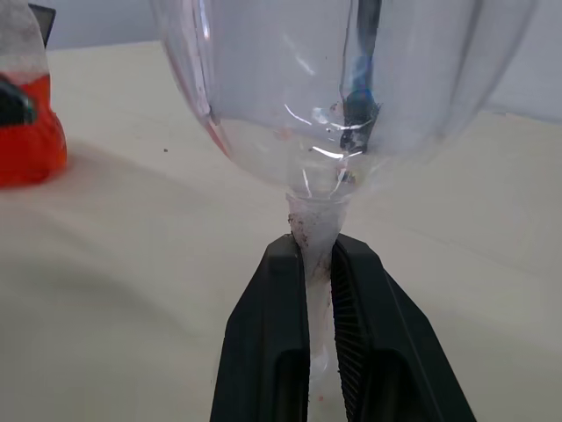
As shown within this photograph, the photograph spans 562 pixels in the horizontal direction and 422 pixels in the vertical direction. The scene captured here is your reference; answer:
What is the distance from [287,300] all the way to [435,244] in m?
0.178

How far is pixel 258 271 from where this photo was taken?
0.244 ft

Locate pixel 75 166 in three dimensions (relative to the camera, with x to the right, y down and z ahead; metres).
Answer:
(-0.160, -0.036, 0.272)

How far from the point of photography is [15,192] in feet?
0.783

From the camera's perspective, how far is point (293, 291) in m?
0.067

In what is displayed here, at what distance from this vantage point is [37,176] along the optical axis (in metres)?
0.246

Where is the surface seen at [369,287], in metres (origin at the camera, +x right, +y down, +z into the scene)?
(0.018, 0.015, 0.069)

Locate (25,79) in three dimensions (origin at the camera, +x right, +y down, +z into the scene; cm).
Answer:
(-16.0, -8.4, 21.6)

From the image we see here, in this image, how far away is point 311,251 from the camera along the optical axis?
8.6 cm

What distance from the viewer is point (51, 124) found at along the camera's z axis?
9.53 inches

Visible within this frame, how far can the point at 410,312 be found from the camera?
6.6 cm

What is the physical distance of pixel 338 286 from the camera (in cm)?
7.9

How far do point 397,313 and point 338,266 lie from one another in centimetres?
1.9

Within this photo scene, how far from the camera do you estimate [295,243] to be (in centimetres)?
8.6
